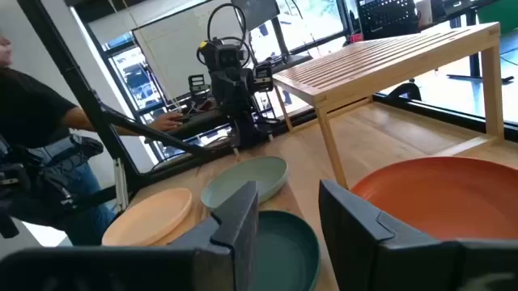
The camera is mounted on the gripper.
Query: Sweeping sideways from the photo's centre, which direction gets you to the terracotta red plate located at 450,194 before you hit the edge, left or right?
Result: right
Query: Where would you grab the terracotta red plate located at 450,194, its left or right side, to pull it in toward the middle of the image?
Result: left
